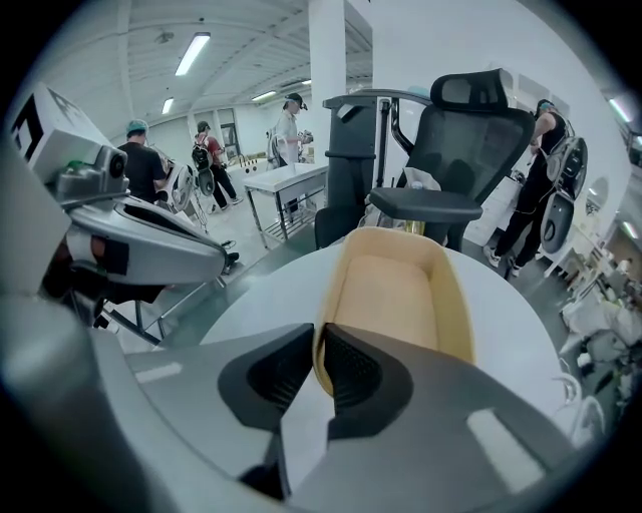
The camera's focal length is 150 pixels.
> The surface at [375, 301] is how far from the camera? Use centimeters.
about 14.8 cm
> How much is the distance from the surface at [316, 143] to the surface at [234, 143]? Use centimeters.
about 565.9 cm
> Say which is nearer to the lens: the surface at [316, 143] or the surface at [373, 255].
the surface at [373, 255]
> Depth check: which is nearer the camera, the surface at [409, 166] or the surface at [356, 298]?
the surface at [356, 298]
